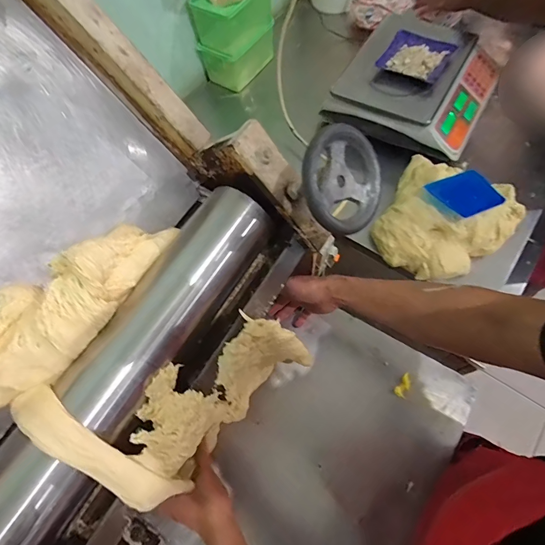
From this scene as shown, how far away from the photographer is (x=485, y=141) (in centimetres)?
83.6

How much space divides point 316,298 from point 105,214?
1.196 feet

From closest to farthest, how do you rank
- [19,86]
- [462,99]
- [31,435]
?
1. [31,435]
2. [19,86]
3. [462,99]

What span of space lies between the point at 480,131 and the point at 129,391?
90.3 cm

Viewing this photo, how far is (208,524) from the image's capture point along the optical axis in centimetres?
46.3

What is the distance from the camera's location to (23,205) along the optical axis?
1.473 ft

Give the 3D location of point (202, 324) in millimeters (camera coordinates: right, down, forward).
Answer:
(-106, 80, 533)

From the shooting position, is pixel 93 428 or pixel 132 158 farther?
pixel 132 158

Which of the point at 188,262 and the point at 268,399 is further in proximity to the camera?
the point at 268,399

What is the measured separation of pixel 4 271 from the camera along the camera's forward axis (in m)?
0.437

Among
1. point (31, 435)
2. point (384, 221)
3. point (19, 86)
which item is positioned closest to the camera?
point (31, 435)

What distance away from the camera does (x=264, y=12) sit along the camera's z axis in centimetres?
86.7

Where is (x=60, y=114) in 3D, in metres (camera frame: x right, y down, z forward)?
(-0.285, -0.213, 0.465)

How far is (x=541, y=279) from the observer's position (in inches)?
42.83

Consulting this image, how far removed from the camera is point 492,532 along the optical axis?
24.6cm

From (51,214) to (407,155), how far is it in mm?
721

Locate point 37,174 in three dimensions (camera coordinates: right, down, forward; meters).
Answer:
(-0.308, -0.129, 0.455)

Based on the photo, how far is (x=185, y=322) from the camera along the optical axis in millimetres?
449

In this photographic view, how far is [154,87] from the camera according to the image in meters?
0.462

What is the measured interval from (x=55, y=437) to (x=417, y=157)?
76.2 cm

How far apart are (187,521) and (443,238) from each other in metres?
0.624

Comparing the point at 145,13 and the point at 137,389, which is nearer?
the point at 137,389

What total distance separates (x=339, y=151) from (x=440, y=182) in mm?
362
